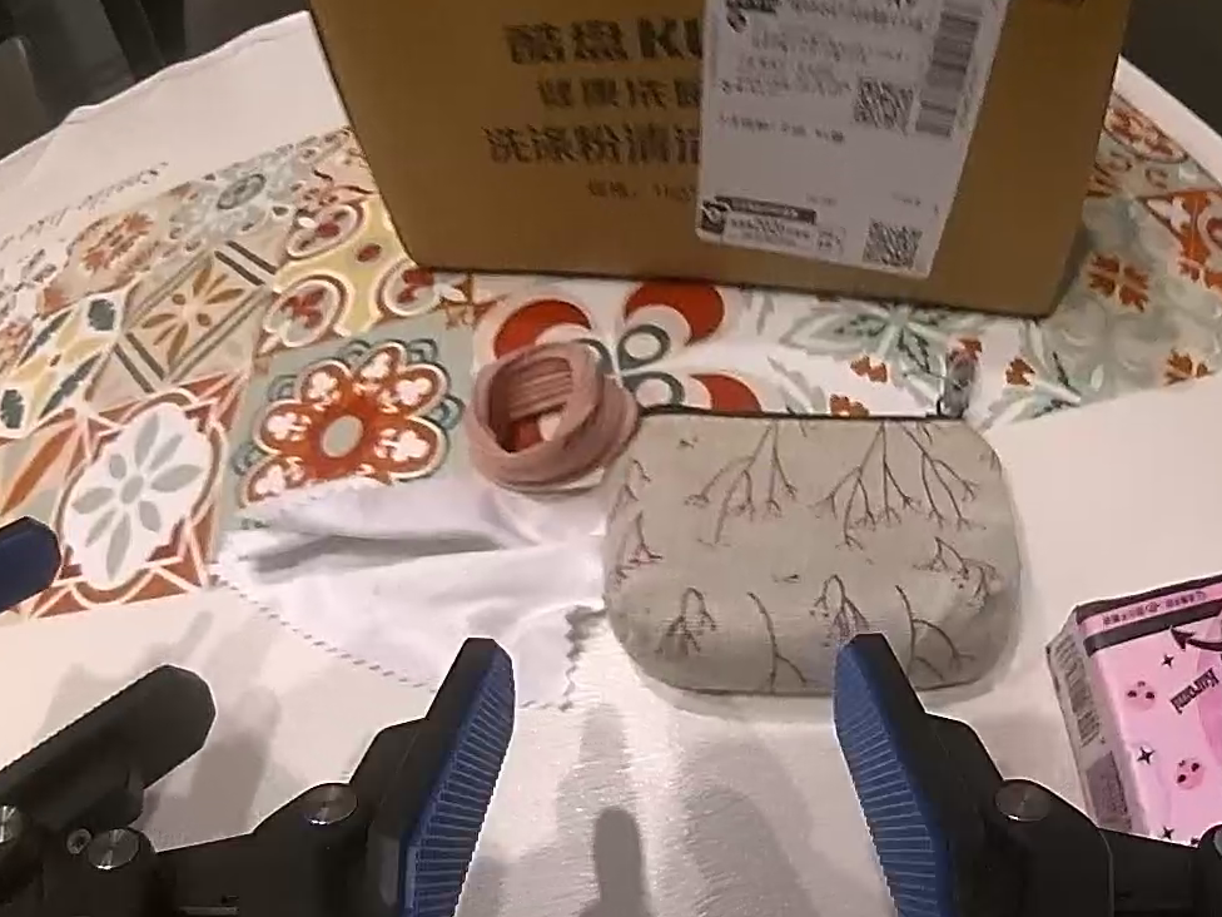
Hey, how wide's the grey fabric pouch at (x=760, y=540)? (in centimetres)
9.4 cm
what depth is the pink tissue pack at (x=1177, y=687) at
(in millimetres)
129 mm
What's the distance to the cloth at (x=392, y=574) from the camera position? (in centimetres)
19.0 cm
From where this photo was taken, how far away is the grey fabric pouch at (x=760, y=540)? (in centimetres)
17.2 cm
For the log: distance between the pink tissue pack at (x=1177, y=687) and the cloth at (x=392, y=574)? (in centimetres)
18.8 cm
